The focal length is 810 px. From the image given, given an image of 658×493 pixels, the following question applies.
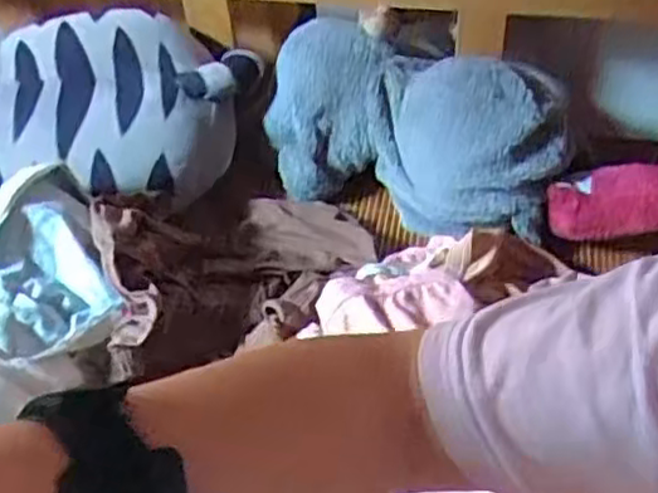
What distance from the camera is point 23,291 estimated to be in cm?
77.4

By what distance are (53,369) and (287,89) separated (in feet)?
1.546

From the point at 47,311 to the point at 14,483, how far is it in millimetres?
545

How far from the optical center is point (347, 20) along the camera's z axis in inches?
41.86

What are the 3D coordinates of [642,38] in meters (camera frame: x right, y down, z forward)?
(0.398, -0.265, 1.012)

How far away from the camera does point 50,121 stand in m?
0.980

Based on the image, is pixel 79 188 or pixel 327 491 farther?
pixel 79 188

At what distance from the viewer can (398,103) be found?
1018 mm

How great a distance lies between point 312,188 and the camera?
1028 mm

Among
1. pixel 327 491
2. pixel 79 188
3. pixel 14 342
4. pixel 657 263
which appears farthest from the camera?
pixel 79 188

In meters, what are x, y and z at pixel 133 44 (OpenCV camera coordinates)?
(-0.240, -0.250, 1.031)

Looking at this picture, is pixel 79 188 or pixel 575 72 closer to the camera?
pixel 79 188

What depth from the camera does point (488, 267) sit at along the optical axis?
854 mm

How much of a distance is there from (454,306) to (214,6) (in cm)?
54.8

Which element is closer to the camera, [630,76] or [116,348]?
[116,348]

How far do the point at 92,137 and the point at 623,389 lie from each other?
81.9 cm

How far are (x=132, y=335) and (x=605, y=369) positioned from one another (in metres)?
0.553

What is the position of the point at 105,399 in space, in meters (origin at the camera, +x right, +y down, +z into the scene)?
(-0.071, 0.048, 0.263)

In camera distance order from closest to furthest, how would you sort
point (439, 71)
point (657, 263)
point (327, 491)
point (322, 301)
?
point (657, 263)
point (327, 491)
point (322, 301)
point (439, 71)

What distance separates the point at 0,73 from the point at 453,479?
860 millimetres

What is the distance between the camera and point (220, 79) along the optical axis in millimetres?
1036

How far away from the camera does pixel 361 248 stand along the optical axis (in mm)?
983

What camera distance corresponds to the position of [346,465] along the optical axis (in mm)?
314
